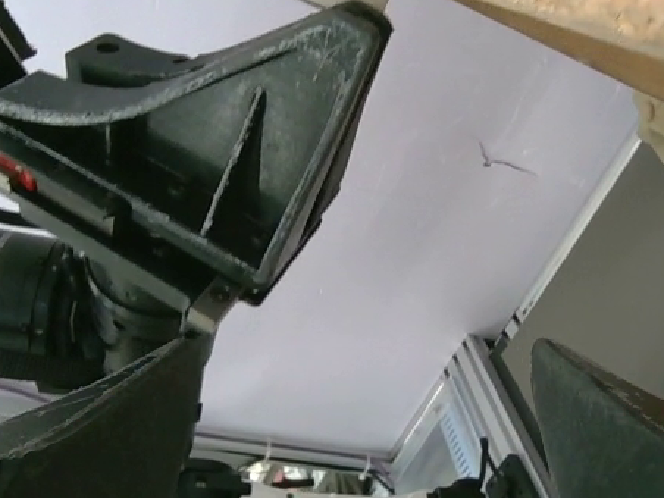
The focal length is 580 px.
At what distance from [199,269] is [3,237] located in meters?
0.111

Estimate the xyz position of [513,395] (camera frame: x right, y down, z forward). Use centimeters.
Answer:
(23.8, 19.2, 73.0)

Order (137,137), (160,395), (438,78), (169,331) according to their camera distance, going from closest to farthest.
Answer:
(160,395) → (137,137) → (169,331) → (438,78)

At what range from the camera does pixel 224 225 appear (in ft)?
0.584

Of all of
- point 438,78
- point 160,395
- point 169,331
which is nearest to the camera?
point 160,395

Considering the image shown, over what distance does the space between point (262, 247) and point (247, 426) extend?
2.584 feet

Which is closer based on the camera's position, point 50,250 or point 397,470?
point 50,250

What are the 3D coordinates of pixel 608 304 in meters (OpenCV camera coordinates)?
(0.304, 0.061, 0.606)

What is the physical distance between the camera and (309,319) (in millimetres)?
808

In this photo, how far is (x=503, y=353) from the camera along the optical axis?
2.521 feet

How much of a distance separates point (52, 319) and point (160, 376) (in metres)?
0.142

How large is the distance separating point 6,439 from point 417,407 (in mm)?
889

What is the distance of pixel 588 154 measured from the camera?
718 mm

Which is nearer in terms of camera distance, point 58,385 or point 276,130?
point 276,130

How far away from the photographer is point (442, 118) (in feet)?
2.209

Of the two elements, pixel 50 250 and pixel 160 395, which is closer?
pixel 160 395

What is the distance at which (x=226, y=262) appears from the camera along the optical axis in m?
0.178

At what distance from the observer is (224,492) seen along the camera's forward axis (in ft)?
1.680

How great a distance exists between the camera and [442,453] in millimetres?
836

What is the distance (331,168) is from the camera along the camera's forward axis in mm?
166

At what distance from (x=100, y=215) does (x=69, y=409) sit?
0.094 meters

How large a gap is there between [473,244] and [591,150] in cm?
19.2

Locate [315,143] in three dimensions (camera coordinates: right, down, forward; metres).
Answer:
(-0.004, -0.028, 0.156)
